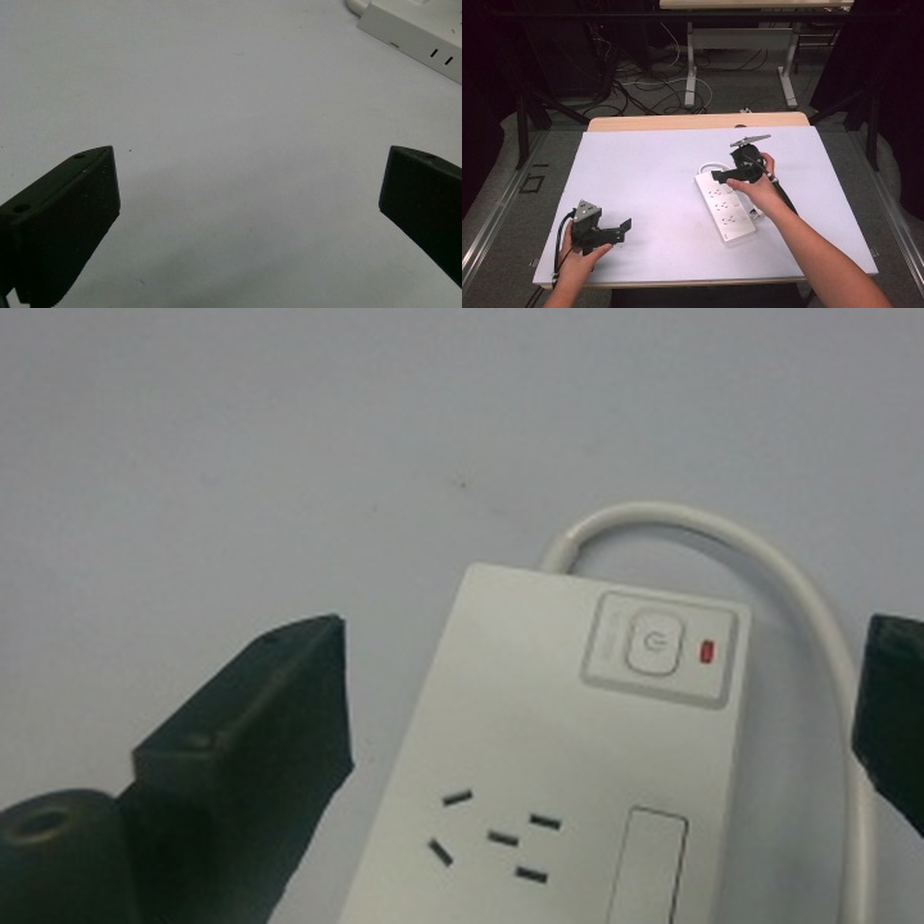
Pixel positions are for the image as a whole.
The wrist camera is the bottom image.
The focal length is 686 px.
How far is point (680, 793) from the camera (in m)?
0.163
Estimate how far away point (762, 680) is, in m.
0.199
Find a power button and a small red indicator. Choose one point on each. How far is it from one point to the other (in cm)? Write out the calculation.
Power button: pixel (652, 649), depth ≈ 18.0 cm
Small red indicator: pixel (708, 652), depth ≈ 17.8 cm
Difference across the image ≈ 1.4 cm
Depth difference = 18.0 − 17.8 = 0.2 cm
Total distance = √(difference across the image² + depth difference²) = √(1.4² + 0.2²) = 1.4 cm
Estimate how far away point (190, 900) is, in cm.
6.7
